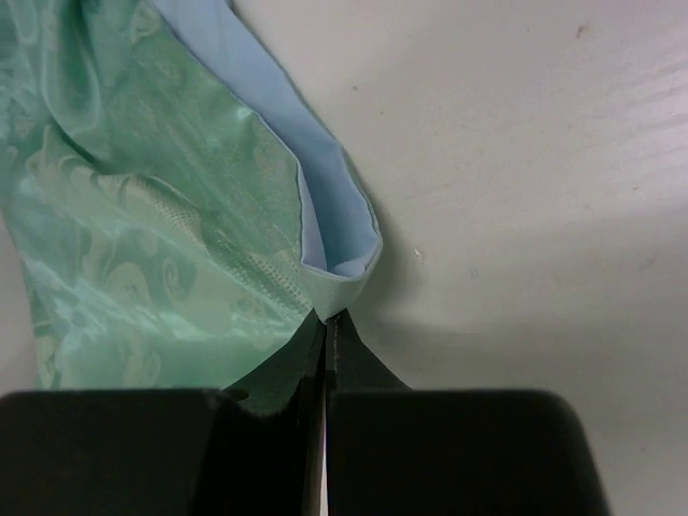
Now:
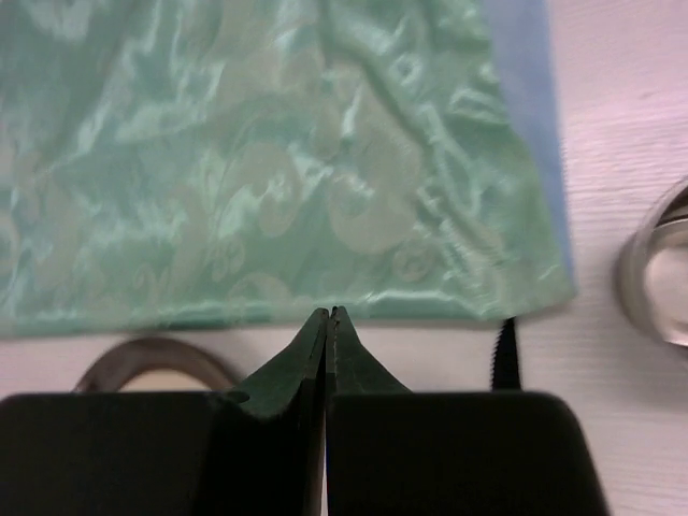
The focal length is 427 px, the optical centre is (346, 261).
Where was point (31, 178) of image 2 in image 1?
hidden
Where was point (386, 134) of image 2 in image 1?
out of view
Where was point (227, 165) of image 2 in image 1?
hidden
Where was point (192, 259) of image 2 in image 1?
out of view
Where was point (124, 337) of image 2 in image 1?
out of view
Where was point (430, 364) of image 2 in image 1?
out of view
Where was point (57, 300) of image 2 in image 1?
out of view
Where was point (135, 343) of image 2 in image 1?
out of view
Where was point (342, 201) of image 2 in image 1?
out of view
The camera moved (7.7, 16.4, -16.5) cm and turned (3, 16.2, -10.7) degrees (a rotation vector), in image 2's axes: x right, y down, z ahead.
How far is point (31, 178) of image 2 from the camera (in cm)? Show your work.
Same point in image 1: hidden, so can't triangulate
Depth ≈ 42.1 cm
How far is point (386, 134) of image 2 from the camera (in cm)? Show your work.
Same point in image 1: out of view, so can't triangulate
Depth ≈ 25.5 cm
